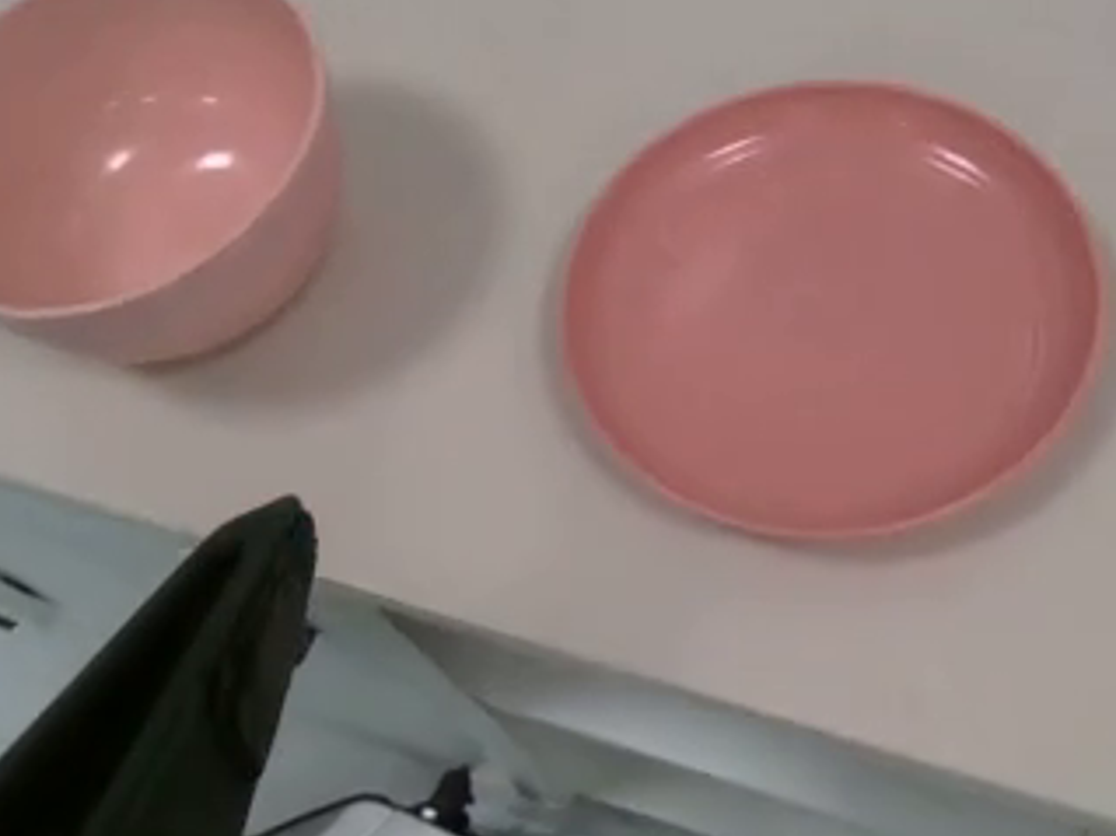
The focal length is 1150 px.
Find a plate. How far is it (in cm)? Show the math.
Pixel: (834, 271)
Opposite edges: (564, 311), (1103, 311)
Size in pixels = 1103 - 564 = 539 px
Actual size ~ 16.7 cm
Distance from the camera = focal length * actual size / size in pixels = 1150 * 16.7 / 539 = 35.6 cm
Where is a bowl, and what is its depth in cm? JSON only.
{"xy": [117, 145], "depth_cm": 41.5}
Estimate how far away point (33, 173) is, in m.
0.403
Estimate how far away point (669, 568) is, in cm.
34.9
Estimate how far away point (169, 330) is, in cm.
34.9
